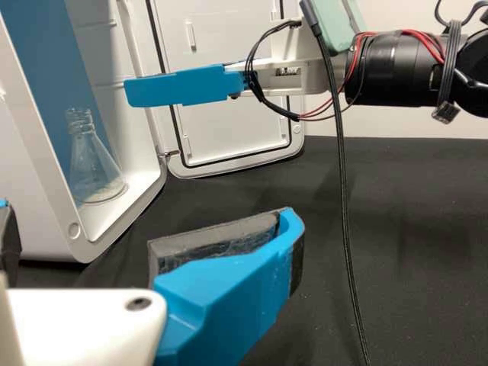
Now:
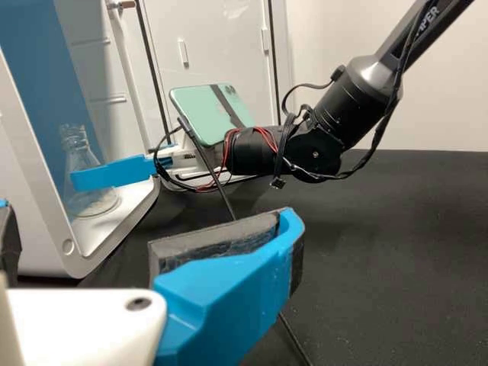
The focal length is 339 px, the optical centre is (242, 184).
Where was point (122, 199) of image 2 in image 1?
[128, 186]
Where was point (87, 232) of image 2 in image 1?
[93, 217]
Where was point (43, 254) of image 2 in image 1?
[49, 237]
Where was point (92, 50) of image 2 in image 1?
[98, 33]
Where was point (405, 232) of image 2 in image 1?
[418, 220]
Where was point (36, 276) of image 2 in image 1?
[43, 261]
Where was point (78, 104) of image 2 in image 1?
[83, 88]
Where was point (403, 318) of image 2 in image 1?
[418, 305]
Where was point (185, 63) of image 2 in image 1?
[193, 46]
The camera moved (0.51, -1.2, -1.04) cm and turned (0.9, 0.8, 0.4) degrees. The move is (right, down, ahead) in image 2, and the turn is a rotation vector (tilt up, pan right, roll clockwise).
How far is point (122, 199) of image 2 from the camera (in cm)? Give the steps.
In image 1: (128, 186)
Lens distortion: small
With the camera's turn undone = (128, 186) rotated by (-0.9, -0.8, -0.4) degrees = (123, 192)
Shift in y = 192 - 199 = -7 px, too small to triangulate
Depth: about 57.3 cm
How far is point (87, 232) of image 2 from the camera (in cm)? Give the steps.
In image 1: (93, 217)
Lens distortion: small
With the camera's turn undone = (93, 217) rotated by (-0.9, -0.8, -0.4) degrees = (87, 224)
Shift in y = 224 - 232 = -8 px, too small to triangulate
Depth: about 48.8 cm
